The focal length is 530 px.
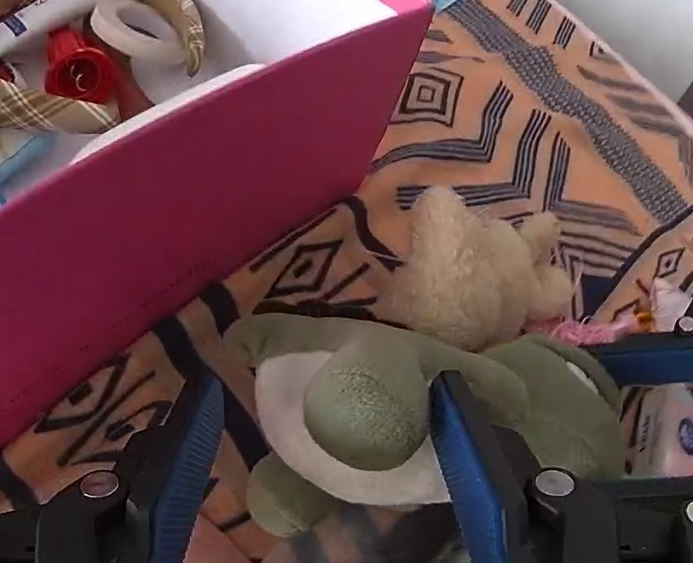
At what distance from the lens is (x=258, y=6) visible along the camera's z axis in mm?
211

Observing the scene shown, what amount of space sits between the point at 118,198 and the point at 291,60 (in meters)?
0.055

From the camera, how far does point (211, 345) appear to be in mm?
192

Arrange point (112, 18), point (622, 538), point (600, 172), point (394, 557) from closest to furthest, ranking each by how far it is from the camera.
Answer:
point (622, 538), point (394, 557), point (112, 18), point (600, 172)

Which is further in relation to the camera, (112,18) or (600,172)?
(600,172)

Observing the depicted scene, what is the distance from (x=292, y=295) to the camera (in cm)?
21.4

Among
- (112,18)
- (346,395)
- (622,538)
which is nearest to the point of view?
(622,538)

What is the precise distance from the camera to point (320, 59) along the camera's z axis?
0.132m

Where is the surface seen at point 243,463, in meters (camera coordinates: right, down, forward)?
(-0.037, 0.066, 0.179)

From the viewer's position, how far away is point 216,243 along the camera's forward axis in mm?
171

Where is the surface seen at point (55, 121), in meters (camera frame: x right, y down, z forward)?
(-0.120, -0.065, 0.187)

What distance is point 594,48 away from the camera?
1.368 feet

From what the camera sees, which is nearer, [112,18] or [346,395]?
[346,395]

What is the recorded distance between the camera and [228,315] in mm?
197

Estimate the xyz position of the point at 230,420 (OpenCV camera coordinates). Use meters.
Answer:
(-0.042, 0.051, 0.185)

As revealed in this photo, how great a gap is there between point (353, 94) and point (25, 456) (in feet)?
0.547

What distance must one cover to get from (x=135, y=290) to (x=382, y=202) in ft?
0.423

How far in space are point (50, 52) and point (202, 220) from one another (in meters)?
0.160

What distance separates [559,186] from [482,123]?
0.061 meters

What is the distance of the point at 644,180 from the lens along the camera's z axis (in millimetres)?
330

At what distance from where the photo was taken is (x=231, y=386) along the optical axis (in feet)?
0.623

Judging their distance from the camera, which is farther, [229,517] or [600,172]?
[600,172]
